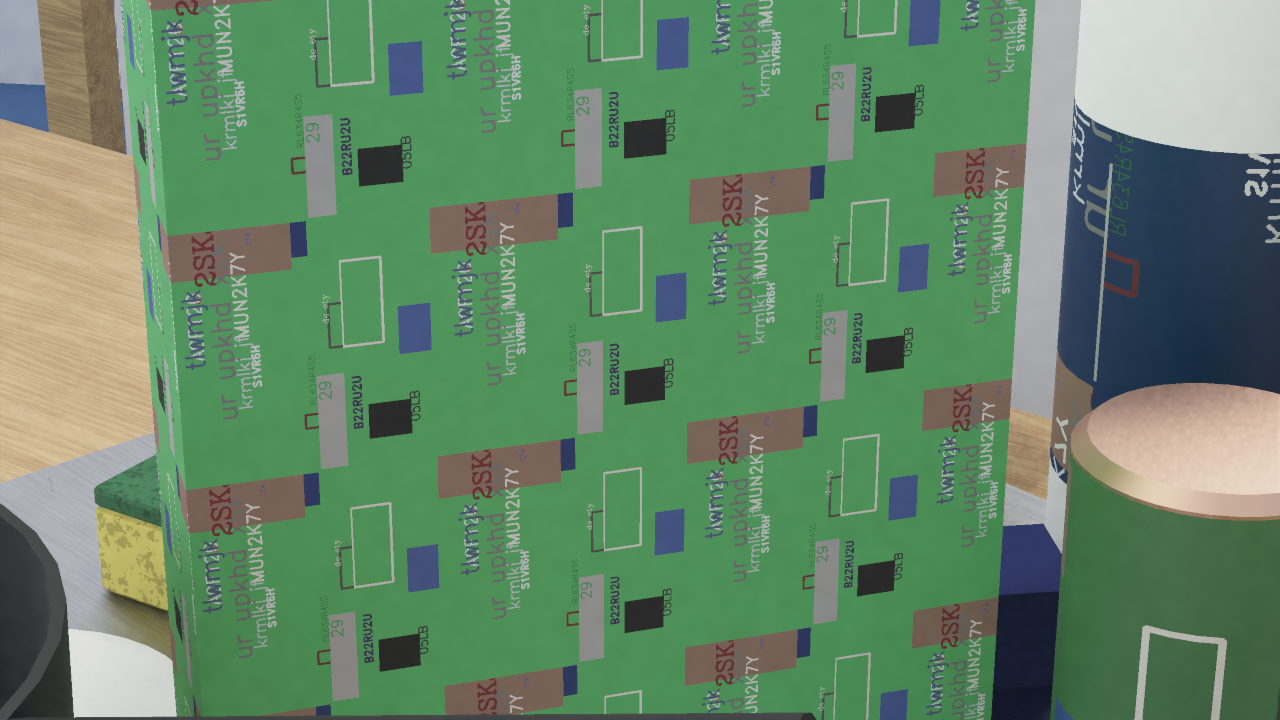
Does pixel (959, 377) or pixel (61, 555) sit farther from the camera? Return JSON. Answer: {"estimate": "pixel (61, 555)"}
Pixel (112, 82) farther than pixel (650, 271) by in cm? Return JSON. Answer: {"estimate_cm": 304.5}
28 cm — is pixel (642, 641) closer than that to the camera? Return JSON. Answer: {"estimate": false}
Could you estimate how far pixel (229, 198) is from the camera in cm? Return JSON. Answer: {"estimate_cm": 58.7}
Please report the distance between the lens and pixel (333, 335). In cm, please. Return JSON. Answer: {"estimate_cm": 60.8}
